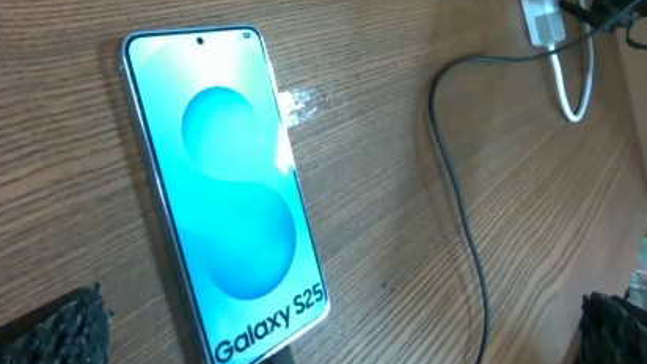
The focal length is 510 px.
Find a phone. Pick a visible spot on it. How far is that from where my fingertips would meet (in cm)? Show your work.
Where the fingertips would meet: at (349, 318), depth ≈ 9.5 cm
Phone: at (198, 72), depth ≈ 21.6 cm
Ahead = object depth - fingertip depth = 21.6 - 9.5 = 12.1 cm
Right of the fingertips ≈ -6.5 cm
Down from the fingertips ≈ -6.1 cm
Distance = √(ahead² + right² + down²) = √(12.1² + (-6.5)² + (-6.1)²) = 15.0 cm
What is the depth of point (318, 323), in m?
0.258
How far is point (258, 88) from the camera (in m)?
0.239
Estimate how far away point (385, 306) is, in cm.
30.1
